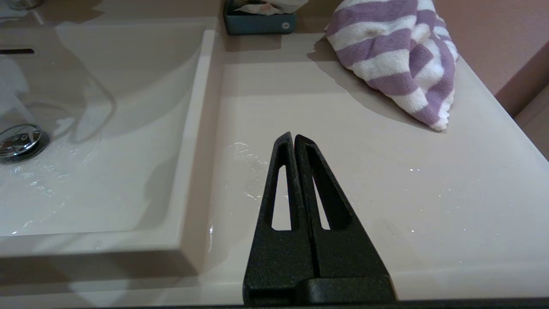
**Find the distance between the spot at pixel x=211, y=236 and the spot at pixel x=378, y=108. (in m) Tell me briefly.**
0.252 m or so.

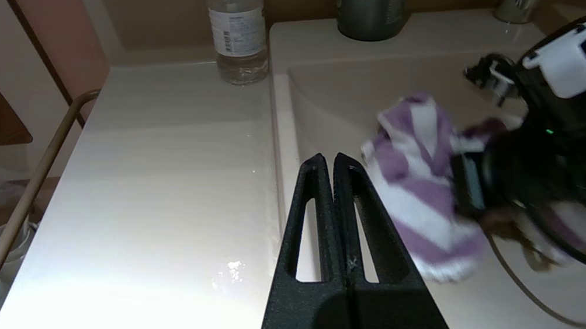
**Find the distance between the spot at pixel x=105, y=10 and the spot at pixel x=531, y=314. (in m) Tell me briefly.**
0.562 m or so.

